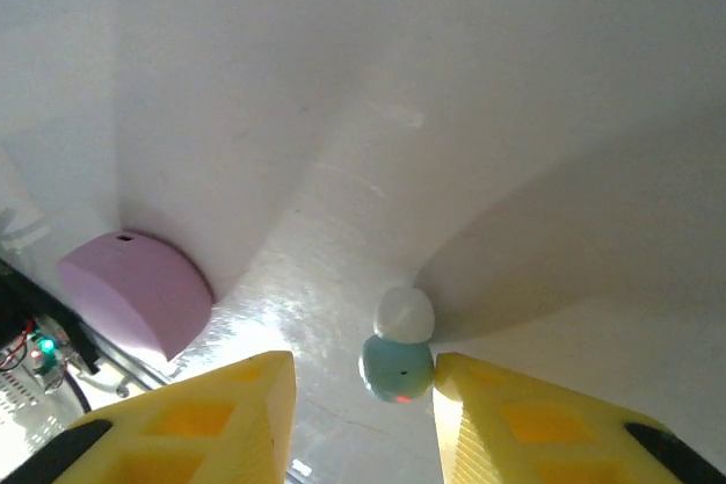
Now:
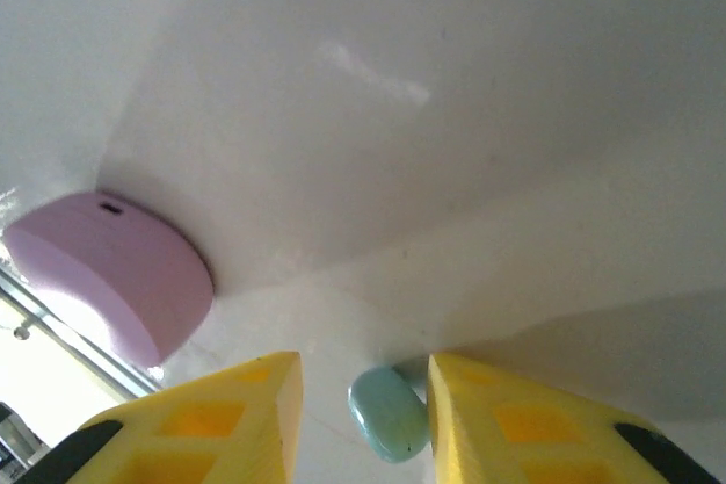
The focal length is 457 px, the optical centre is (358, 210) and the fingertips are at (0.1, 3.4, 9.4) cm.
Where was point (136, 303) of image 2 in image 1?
[138, 305]
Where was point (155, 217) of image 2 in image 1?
[159, 241]
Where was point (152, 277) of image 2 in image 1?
[151, 284]
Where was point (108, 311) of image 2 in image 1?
[122, 317]
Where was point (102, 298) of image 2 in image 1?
[115, 306]
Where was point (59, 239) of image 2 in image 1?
[83, 263]
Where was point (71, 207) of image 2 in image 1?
[97, 241]
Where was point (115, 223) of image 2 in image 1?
[125, 247]
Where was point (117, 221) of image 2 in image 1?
[127, 246]
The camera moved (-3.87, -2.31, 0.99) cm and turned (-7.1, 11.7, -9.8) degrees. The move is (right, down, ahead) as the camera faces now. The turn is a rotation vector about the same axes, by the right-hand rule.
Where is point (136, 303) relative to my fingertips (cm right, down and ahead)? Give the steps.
Same point in image 1: (138, 305)
Lens distortion: small
Corrected for the turn = (138, 305) rotated by (7.1, -11.7, 9.8) degrees = (3, 204)
Parallax in x = 3 - 136 = -133 px
Pixels from centre = 3 - 358 = -355 px
Depth = (focal length * move right - pixels from centre * move ahead) / parallax = (457 * (-3.87) - (-355) * 0.99) / (-133) = (-1768.59 - (-351.45)) / (-133) = -1417.14 / (-133) = 10.7 cm
Right of the camera = (x - centre x) * depth / focal length = (136 - 358) * 10.7 / 457 = -5.2 cm
Down from the camera = (y - centre y) * depth / focal length = (303 - 210) * 10.7 / 457 = 2.2 cm
From the fingertips = (right, down, depth) - fingertips = (-5.2, 2.2, 10.7) - (0.1, 3.4, 9.4) = (-5.3, -1.2, 1.3) cm
Would closing now pinch that exact spot? no
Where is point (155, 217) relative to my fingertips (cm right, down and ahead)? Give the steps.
Same point in image 1: (159, 241)
Lens distortion: small
Corrected for the turn = (159, 241) rotated by (7.1, -11.7, 9.8) degrees = (37, 137)
Parallax in x = 37 - 155 = -118 px
Pixels from centre = 37 - 358 = -321 px
Depth = (focal length * move right - pixels from centre * move ahead) / parallax = (457 * (-3.87) - (-321) * 0.99) / (-118) = (-1768.59 - (-317.79)) / (-118) = -1450.8 / (-118) = 12.3 cm
Right of the camera = (x - centre x) * depth / focal length = (155 - 358) * 12.3 / 457 = -5.5 cm
Down from the camera = (y - centre y) * depth / focal length = (217 - 210) * 12.3 / 457 = 0.2 cm
From the fingertips = (right, down, depth) - fingertips = (-5.5, 0.2, 12.3) - (0.1, 3.4, 9.4) = (-5.6, -3.2, 2.9) cm
Would closing now pinch that exact spot? no
